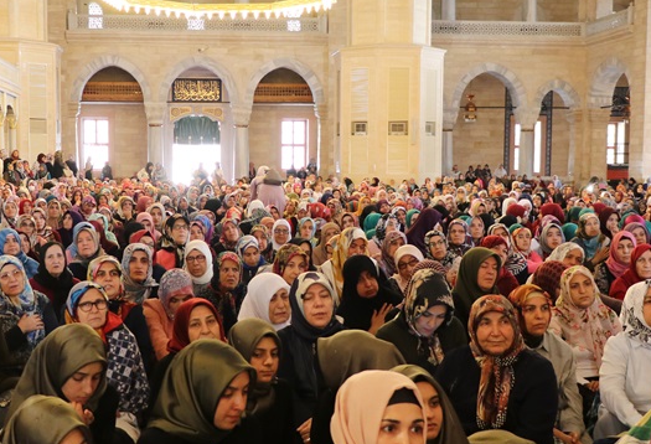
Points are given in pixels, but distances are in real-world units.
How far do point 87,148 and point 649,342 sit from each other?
75.2 ft

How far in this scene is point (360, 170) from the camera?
19016mm

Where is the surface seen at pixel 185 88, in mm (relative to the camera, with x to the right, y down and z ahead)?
(-3814, -3627, 24481)

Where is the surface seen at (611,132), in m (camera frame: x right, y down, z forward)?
(8.16, -2.56, 25.83)

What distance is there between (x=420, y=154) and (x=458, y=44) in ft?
17.2

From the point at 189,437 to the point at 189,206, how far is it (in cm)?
870

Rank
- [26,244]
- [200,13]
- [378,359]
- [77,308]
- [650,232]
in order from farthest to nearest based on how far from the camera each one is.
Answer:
[200,13] → [650,232] → [26,244] → [77,308] → [378,359]

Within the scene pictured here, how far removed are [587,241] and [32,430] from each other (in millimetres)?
5956

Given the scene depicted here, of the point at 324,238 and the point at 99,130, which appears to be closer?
the point at 324,238

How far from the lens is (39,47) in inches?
740

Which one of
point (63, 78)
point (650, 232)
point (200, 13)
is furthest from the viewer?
point (63, 78)

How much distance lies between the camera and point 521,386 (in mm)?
3296

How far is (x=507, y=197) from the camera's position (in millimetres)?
11233

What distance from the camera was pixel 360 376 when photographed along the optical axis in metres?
2.21

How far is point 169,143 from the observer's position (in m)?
24.5

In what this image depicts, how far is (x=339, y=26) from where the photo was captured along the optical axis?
22581 mm

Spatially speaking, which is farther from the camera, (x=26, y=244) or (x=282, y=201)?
(x=282, y=201)

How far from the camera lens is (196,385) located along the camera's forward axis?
274 cm

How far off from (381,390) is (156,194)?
10.4 m

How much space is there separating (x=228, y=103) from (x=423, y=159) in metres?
7.77

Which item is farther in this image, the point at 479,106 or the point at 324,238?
the point at 479,106

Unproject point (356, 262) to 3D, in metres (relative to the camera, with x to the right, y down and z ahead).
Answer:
(0.18, 0.23, 5.18)

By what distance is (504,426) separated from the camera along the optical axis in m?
3.28
